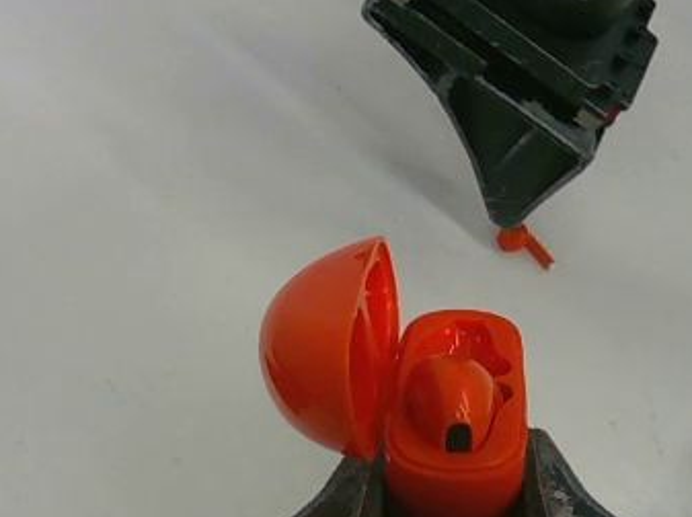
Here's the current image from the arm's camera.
Input: Seen from the camera, which is farther off, the surface at (541, 107) or the surface at (460, 331)?
Output: The surface at (541, 107).
Input: Tell me the distance from the camera to the surface at (532, 282). Round it.
Output: 39 cm.
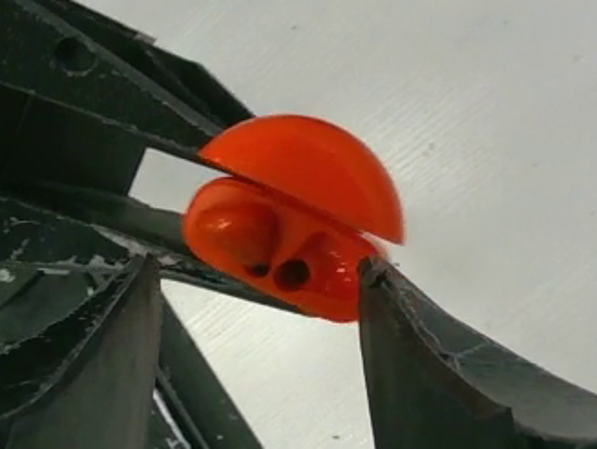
Input: Seen from the camera, which is farther off, the surface at (13, 92) or the surface at (331, 108)?
Output: The surface at (331, 108).
Input: Tell me the distance from the camera to the surface at (501, 438). Round it.
Output: 6 cm.
